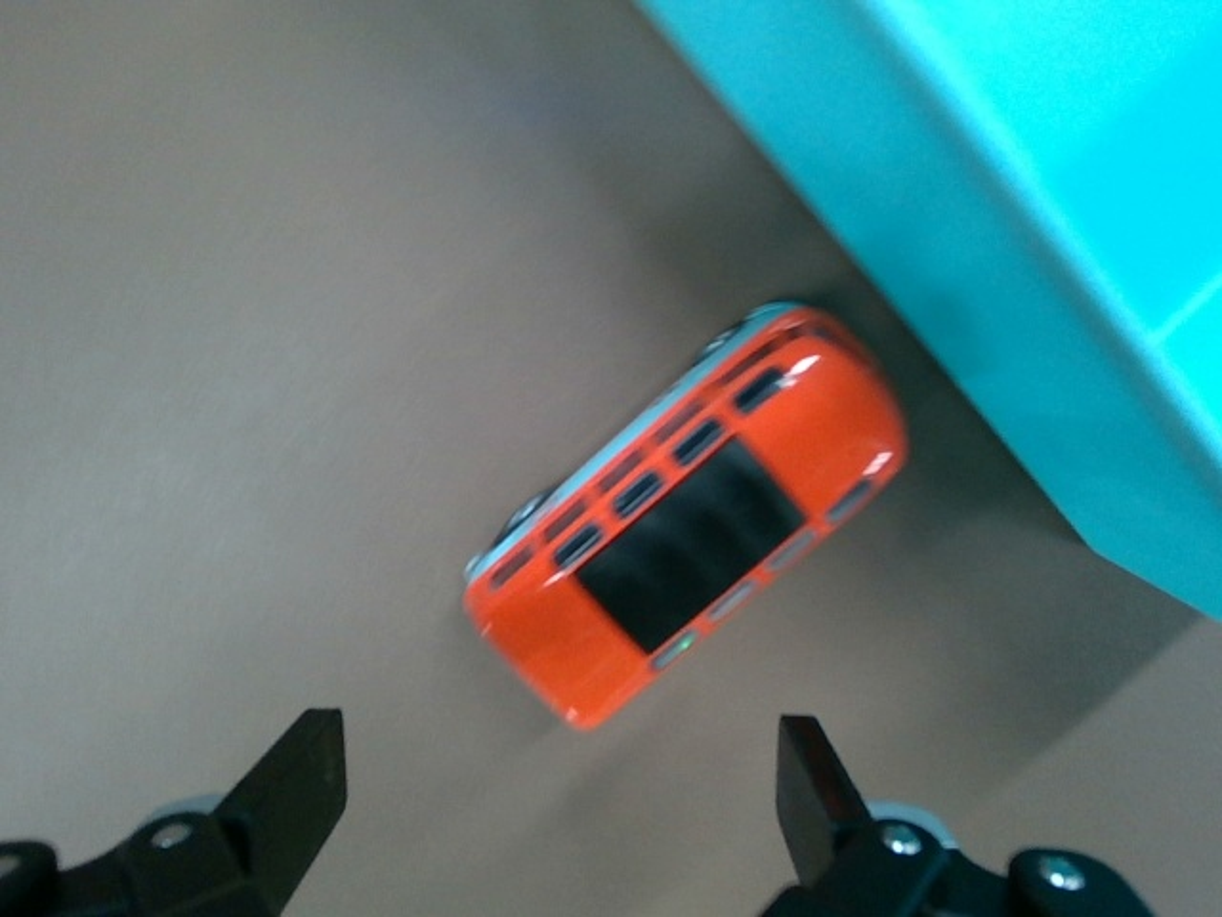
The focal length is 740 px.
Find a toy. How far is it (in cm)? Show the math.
Pixel: (617, 568)
Edge pixels: (510, 664), (867, 353)
Apparent span = √((867 - 510)² + (664 - 353)²) = 473 px
Actual span ≈ 11.3 cm
Distance from the camera = focal length × actual span / apparent span = 740 × 11.3 / 473 = 17.7 cm
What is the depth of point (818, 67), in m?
0.139
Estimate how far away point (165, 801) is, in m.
0.226
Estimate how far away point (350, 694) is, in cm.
22.5
